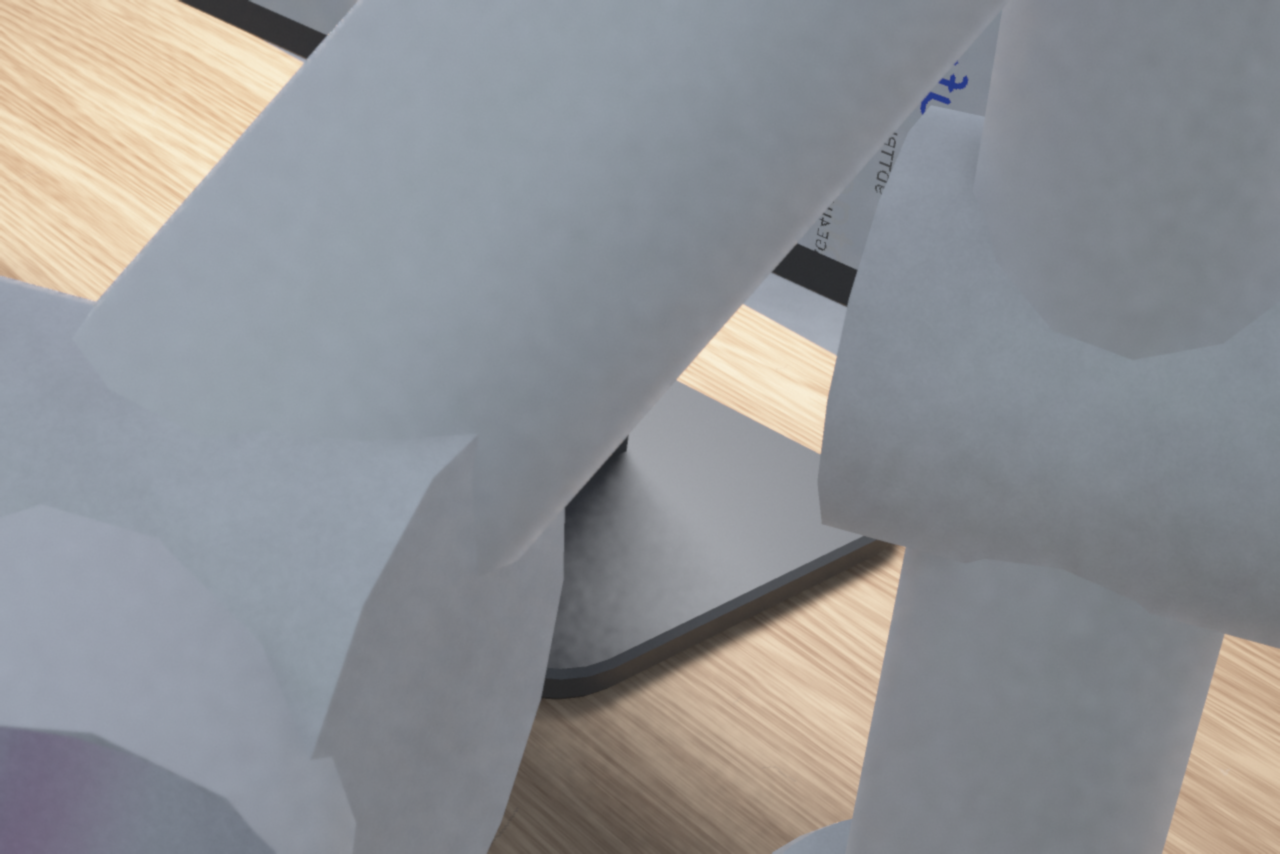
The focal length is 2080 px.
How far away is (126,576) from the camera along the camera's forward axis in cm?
21.5

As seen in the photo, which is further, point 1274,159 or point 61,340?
point 1274,159

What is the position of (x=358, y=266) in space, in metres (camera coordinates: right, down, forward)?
(-0.031, -0.018, 0.232)

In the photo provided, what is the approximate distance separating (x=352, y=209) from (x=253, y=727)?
6.1 centimetres

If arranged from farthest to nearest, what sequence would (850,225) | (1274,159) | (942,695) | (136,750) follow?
(850,225), (942,695), (1274,159), (136,750)

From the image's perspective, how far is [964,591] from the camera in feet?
1.212

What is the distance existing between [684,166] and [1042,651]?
0.523 ft

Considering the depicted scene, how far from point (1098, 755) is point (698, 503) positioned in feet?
0.921

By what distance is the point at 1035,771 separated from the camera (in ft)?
1.230

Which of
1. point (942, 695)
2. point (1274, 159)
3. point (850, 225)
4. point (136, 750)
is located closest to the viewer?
point (136, 750)

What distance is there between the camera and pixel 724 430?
68.9cm

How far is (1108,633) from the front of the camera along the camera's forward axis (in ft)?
1.183

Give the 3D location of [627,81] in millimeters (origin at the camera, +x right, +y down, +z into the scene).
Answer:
(-1, -39, 232)

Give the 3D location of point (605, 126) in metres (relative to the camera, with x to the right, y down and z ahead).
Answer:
(-0.004, -0.034, 0.232)

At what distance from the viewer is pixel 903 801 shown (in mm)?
395

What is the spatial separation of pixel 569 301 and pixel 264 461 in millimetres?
39

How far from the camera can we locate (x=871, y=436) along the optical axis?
34.9 centimetres

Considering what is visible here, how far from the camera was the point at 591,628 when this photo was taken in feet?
1.882

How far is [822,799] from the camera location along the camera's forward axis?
53.3cm

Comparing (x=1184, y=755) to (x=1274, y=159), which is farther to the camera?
(x=1184, y=755)

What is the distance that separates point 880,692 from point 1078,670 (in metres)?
0.050

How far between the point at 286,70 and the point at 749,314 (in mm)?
317
